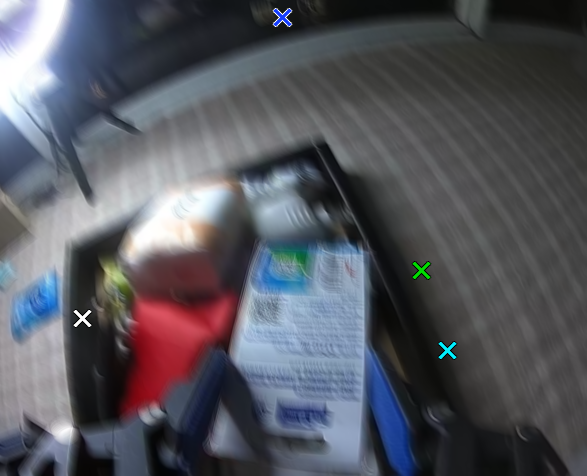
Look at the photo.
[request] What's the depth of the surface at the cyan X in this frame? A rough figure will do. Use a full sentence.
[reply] The surface at the cyan X sits 241 mm from the camera.
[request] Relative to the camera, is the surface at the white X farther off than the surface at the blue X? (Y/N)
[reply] N.
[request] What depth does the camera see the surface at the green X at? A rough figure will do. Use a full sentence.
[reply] The surface at the green X appears at a camera distance of 281 mm.
